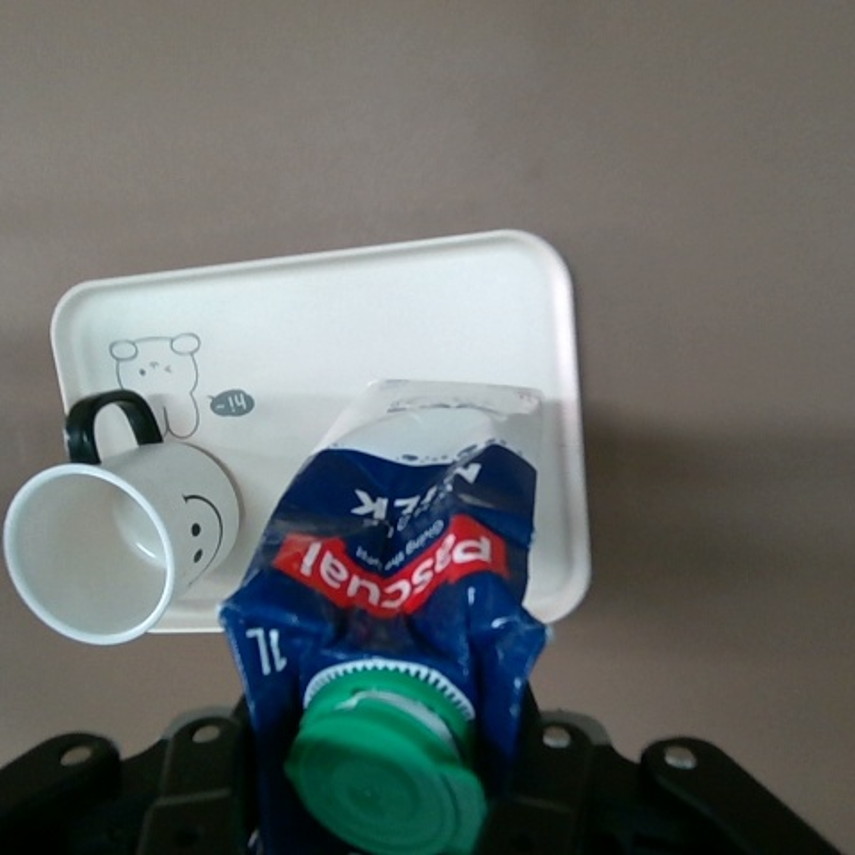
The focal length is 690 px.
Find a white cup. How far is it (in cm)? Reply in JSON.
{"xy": [111, 538], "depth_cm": 41.9}
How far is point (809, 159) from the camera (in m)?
0.338
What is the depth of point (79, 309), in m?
0.414
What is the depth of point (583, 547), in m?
0.385
